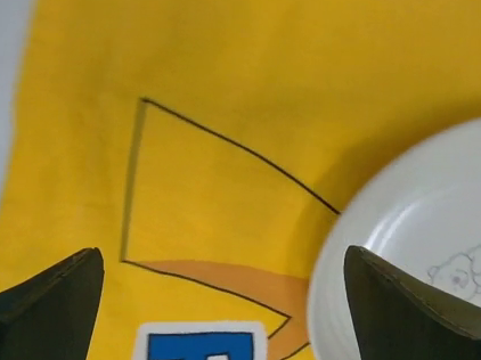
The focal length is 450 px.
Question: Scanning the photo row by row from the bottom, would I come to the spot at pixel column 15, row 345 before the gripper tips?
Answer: Yes.

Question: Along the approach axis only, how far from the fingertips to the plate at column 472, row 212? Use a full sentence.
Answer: The remaining forward travel before the fingers are even with the plate is 7.2 cm.

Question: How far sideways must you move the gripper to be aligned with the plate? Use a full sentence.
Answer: The lateral offset of the plate from the gripper fingertips is 13.7 cm to the right.

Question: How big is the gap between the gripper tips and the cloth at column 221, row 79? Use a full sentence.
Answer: Measured at the fingertips, my distance to the cloth is 10.3 cm.

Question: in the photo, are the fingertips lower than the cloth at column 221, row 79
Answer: Yes.

